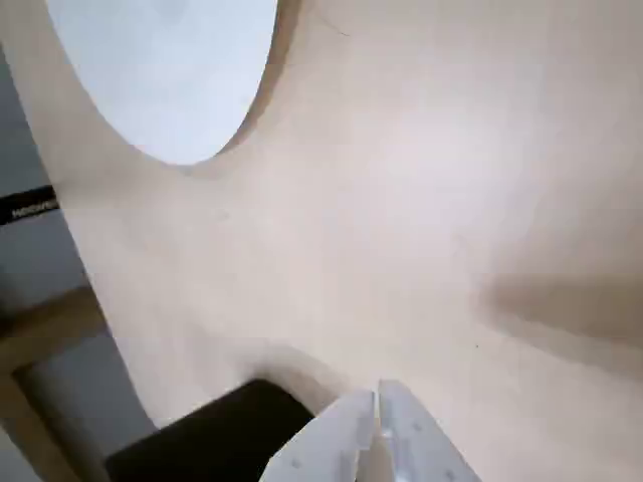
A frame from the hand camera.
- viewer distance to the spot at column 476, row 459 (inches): 5.8
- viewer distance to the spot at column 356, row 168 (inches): 4.9
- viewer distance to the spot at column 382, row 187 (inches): 4.8
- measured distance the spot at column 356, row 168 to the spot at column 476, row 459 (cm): 13.0
